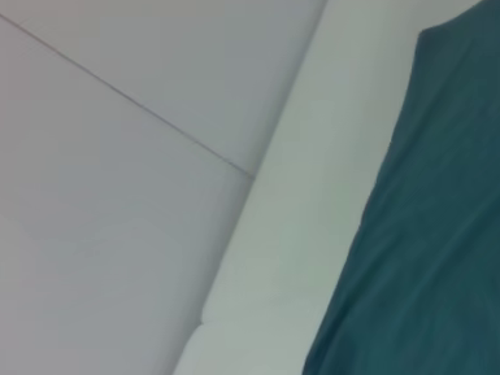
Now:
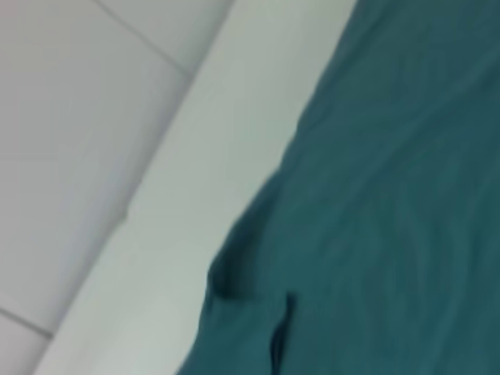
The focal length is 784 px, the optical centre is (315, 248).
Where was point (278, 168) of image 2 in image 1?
[347, 263]
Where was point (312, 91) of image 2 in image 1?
[373, 184]
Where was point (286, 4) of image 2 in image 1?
[338, 101]
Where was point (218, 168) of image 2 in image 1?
[287, 267]
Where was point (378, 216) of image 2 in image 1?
[455, 307]
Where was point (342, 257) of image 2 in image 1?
[422, 352]
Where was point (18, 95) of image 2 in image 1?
[92, 216]
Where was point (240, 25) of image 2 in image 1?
[295, 125]
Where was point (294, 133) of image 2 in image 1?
[359, 227]
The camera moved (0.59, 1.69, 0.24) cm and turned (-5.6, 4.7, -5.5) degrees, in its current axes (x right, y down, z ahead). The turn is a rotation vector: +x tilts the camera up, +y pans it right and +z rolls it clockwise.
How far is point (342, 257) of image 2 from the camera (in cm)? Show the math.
Same point in image 1: (422, 352)
Lens distortion: small
With the camera's turn undone = (422, 352) rotated by (5.6, -4.7, 5.5) degrees = (350, 281)
Disparity in y = 281 - 257 = 24 px
Pixels from centre = 281 - 248 = 33 px
Depth = (focal length · move down - pixels from centre · move ahead) / disparity = (784 · 1.69 - 33 · 0.24) / 24 = (1324.96 - 7.92) / 24 = 1317.04 / 24 = 54.9 cm
